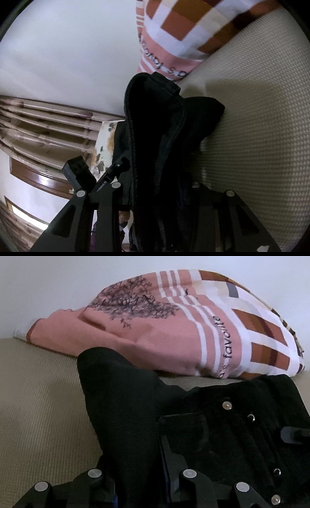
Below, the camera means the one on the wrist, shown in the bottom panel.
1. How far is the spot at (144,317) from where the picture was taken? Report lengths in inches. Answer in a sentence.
In this image, the depth of the spot at (144,317) is roughly 9.5 in.
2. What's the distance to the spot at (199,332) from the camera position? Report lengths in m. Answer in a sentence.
The depth of the spot at (199,332) is 0.237 m.
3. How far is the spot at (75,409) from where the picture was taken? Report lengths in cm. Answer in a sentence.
The z-distance from the camera to the spot at (75,409) is 19.0 cm.
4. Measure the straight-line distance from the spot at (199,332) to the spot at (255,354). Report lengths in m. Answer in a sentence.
The distance of the spot at (199,332) from the spot at (255,354) is about 0.116 m.
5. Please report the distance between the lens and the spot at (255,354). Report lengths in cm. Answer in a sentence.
Measured from the camera, the spot at (255,354) is 26.4 cm away.
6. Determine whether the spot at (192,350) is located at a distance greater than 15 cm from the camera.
yep
